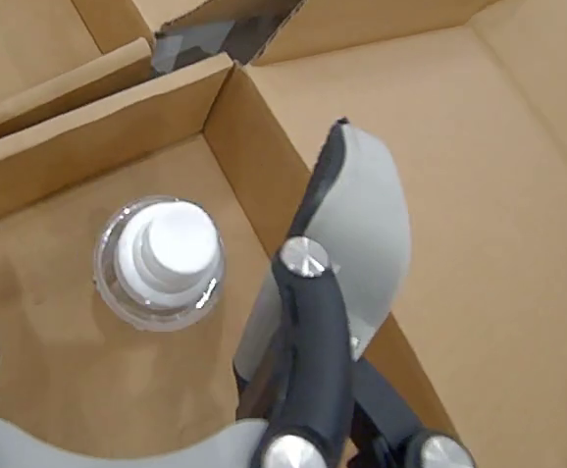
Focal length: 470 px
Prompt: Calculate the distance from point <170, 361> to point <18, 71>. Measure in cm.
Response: 16.8

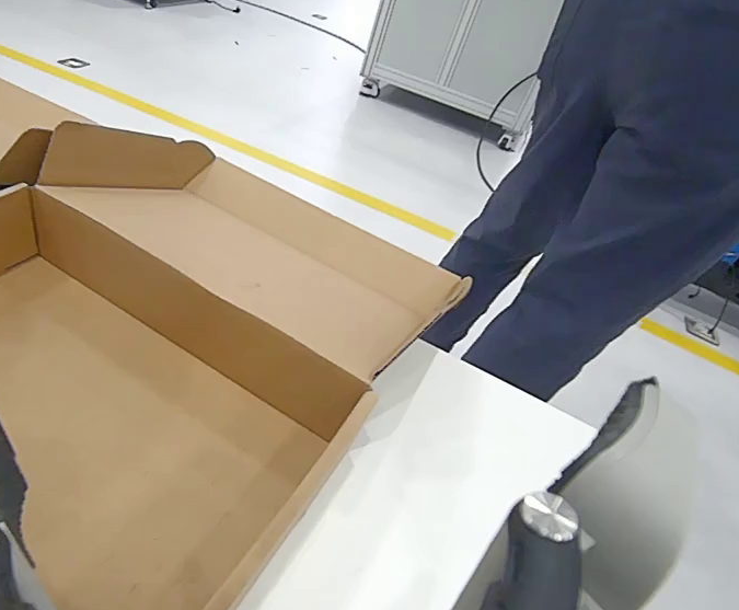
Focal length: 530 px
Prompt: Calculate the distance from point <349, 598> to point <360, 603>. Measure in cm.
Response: 0.7

